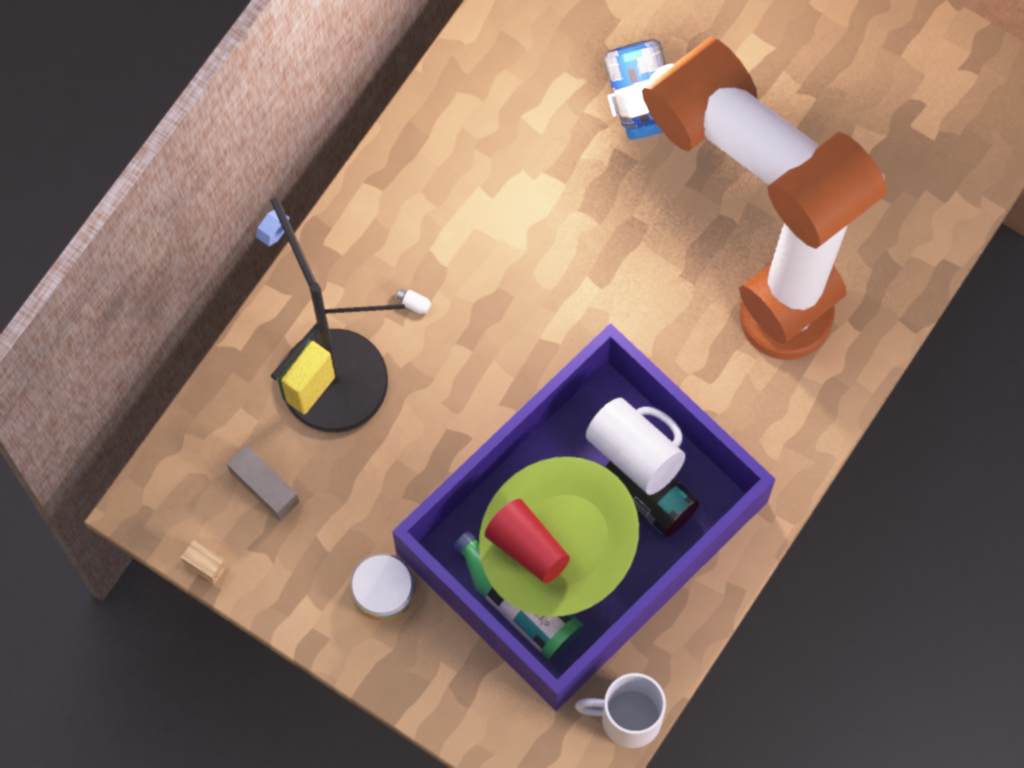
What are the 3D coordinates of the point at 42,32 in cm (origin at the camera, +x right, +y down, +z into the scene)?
(-76.7, -57.4, 471.9)

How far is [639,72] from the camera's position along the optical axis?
3.766 m

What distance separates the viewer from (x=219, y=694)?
440.2 cm

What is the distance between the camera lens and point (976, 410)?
4.531 metres

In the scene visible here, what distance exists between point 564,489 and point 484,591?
169mm

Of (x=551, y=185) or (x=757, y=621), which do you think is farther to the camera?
(x=757, y=621)

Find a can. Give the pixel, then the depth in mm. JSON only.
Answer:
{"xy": [382, 586], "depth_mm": 3783}

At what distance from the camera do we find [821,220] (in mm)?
3397

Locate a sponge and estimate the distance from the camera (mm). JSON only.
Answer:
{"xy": [306, 377], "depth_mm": 3616}

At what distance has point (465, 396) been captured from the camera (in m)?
3.894

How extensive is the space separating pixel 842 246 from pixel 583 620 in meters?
0.633

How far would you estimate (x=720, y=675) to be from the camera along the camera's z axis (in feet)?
14.467

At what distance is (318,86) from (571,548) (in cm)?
72.5

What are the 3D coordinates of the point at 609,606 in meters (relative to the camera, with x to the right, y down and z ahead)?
(0.128, 0.293, 3.807)

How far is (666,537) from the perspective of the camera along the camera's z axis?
383.4 cm

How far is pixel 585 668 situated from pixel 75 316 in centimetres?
78.1

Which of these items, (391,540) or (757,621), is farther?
(757,621)

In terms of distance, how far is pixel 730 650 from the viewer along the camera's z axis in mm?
4421

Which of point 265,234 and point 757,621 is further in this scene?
point 757,621
